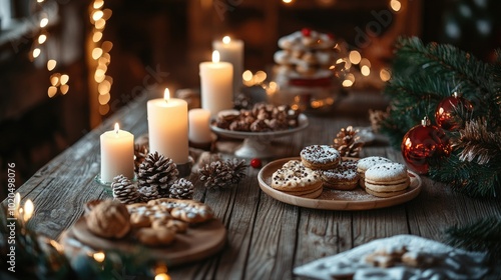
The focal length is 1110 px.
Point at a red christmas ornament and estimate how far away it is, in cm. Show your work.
Pixel: (424, 146)
Edges: (409, 167), (437, 127)
Size in pixels = √((437 - 409)² + (167 - 127)²) = 49 px
Real size ≈ 7.7 cm
Depth = focal length × real size / size in pixels = 1110 × 7.7 / 49 = 174.4 cm
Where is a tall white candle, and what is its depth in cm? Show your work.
Pixel: (168, 127)
Edges: (165, 89), (175, 162)
Size in pixels = √((175 - 165)² + (162 - 89)²) = 74 px
Real size ≈ 11.9 cm
Depth = focal length × real size / size in pixels = 1110 × 11.9 / 74 = 178.5 cm
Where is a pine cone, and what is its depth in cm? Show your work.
Pixel: (157, 172)
Edges: (137, 172), (178, 172)
Size in pixels = 178 - 137 = 41 px
Real size ≈ 6.2 cm
Depth = focal length × real size / size in pixels = 1110 × 6.2 / 41 = 167.9 cm
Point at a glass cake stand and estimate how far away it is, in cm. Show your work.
Pixel: (260, 139)
Edges: (214, 132), (307, 126)
Size in pixels = √((307 - 214)² + (132 - 126)²) = 93 px
Real size ≈ 15.9 cm
Depth = focal length × real size / size in pixels = 1110 × 15.9 / 93 = 189.8 cm
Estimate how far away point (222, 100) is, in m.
2.076
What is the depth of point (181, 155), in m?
1.796
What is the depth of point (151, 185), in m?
1.655
